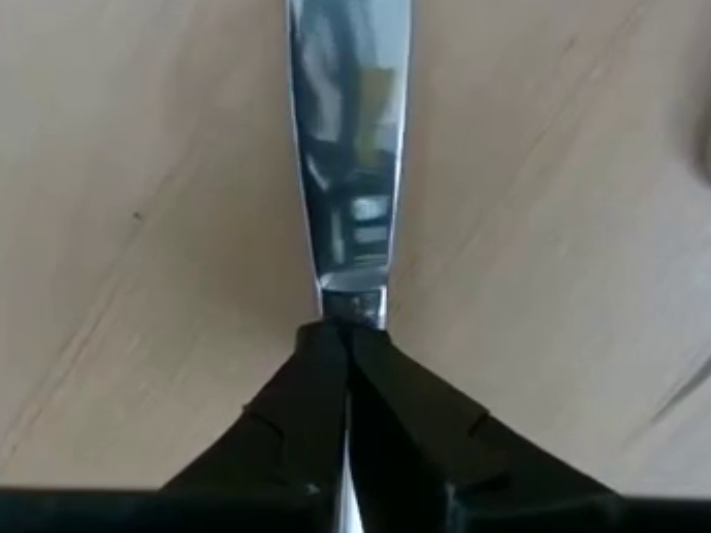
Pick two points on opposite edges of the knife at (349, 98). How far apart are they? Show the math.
Physical size ~ 1.7 cm
Opposite edges: (292, 98), (406, 98)
Size in pixels = 406 - 292 = 114 px
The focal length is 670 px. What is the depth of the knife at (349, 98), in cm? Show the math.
Distance = focal length * physical size / size in pixels = 670 * 1.7 / 114 = 10.0 cm
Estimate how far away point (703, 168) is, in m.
0.10
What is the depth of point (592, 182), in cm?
10.5
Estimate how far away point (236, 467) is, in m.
0.06
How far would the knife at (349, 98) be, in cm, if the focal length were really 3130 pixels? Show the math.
Distance = focal length * physical size / size in pixels = 3130 * 1.7 / 114 = 46.7 cm
